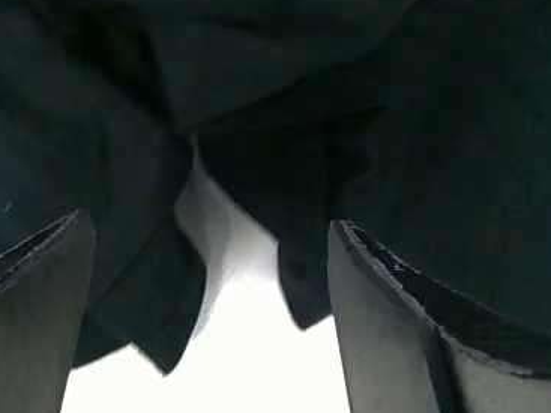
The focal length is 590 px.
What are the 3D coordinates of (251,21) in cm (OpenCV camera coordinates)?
(-0.7, -5.6, 17.3)

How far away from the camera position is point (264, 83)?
6.81 inches

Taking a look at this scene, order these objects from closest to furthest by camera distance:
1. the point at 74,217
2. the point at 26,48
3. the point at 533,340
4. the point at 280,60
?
1. the point at 533,340
2. the point at 74,217
3. the point at 280,60
4. the point at 26,48

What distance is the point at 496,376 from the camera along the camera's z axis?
59mm

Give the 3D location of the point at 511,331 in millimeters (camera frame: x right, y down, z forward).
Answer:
(32, 17, 85)

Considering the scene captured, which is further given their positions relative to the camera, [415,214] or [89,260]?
[415,214]

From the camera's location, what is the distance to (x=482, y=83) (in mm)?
250

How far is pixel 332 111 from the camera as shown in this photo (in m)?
0.218

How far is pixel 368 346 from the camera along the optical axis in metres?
0.111

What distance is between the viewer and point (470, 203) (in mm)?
253

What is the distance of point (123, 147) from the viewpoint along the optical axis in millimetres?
207

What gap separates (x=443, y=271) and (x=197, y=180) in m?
0.109

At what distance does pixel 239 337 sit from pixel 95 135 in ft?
0.339

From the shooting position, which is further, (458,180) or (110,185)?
(458,180)

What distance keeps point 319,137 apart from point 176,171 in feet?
0.180

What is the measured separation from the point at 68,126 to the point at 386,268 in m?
0.136

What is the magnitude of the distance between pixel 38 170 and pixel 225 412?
12.6 cm

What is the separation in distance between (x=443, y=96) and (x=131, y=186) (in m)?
0.132

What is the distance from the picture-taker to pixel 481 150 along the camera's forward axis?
25.2 centimetres

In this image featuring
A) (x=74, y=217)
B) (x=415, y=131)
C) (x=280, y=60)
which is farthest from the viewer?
(x=415, y=131)

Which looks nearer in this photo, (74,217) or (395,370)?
(395,370)

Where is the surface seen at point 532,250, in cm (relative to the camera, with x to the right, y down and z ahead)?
(10.8, 1.8, 25.7)

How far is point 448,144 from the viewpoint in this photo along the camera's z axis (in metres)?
0.248
